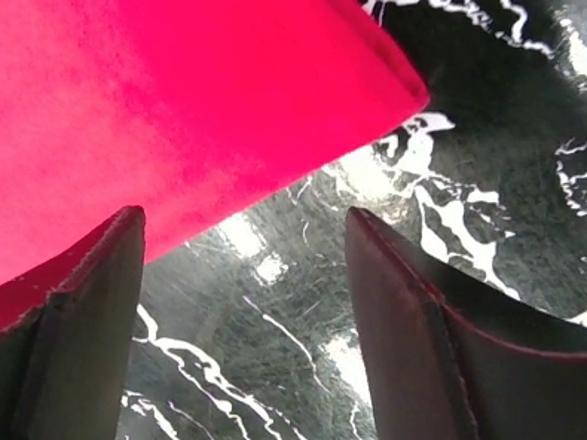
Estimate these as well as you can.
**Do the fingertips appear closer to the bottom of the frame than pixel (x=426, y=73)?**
Yes.

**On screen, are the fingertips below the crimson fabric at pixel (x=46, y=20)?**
Yes.

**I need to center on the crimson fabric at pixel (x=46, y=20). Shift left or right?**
Looks like left.

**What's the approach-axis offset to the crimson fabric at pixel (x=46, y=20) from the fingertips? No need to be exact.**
About 6 centimetres.

